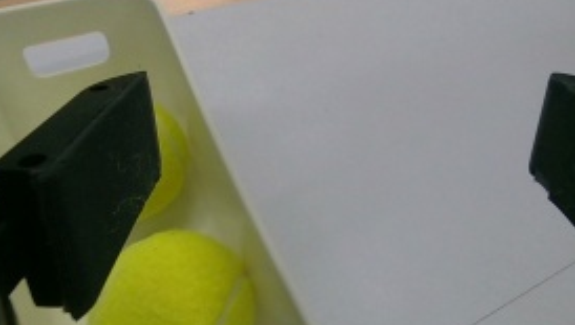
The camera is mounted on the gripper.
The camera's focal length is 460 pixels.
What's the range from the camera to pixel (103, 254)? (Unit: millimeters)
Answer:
About 81 millimeters from the camera.
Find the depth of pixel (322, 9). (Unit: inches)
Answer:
15.2 inches, roughly.
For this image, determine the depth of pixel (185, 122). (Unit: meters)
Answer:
It's about 0.227 meters away.
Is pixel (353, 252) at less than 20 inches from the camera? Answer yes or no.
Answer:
Yes
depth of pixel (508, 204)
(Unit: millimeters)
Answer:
It's about 279 millimeters away.
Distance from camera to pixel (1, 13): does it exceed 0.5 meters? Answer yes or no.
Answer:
No
